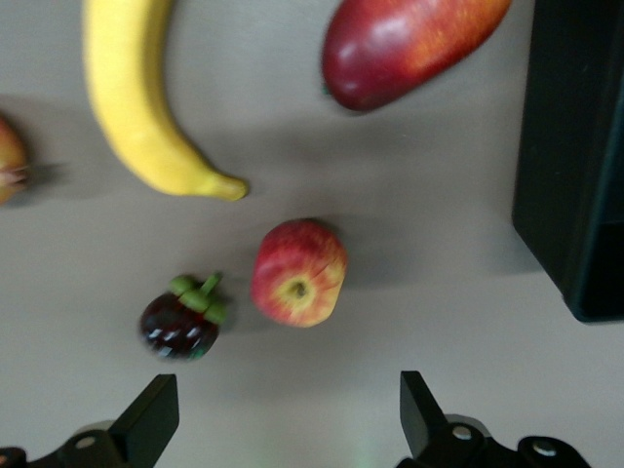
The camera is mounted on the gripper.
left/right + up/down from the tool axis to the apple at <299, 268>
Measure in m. Right by 0.000 metres / up by 0.035 metres.
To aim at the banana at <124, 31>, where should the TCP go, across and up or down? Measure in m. Left by 0.096 metres / up by 0.173 metres.
